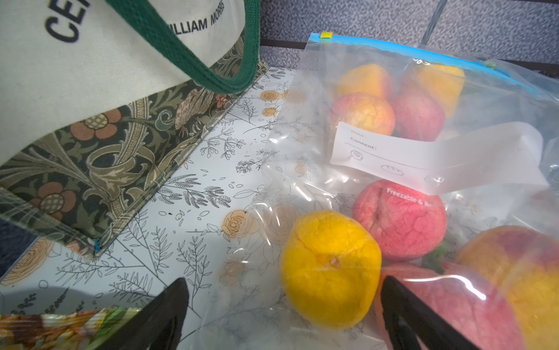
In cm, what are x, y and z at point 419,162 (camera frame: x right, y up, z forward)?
(9.6, 0.7, 13.7)

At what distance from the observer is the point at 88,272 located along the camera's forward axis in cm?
15.7

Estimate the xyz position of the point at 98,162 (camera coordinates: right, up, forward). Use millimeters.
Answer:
(-140, 8, 149)

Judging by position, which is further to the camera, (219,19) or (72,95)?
(219,19)

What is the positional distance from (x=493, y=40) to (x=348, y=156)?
38.9 centimetres

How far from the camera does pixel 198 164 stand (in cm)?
22.4

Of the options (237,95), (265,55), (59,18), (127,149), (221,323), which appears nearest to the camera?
(59,18)

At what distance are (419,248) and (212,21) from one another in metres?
0.222

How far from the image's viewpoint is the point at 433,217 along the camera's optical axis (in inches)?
4.75

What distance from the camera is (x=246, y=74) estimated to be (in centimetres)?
17.9

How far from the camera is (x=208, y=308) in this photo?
14.4 centimetres

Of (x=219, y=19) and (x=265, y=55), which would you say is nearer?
(x=219, y=19)

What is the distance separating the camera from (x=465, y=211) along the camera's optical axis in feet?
0.641

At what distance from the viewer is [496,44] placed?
32.3 centimetres

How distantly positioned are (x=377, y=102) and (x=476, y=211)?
0.141 meters

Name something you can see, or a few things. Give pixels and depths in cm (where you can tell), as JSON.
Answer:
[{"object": "blue zipper strip", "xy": [393, 47]}, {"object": "yellow peach", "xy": [330, 269], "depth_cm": 10.7}]

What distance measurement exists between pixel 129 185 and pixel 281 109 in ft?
0.656

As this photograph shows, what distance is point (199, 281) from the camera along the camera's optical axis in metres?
0.154
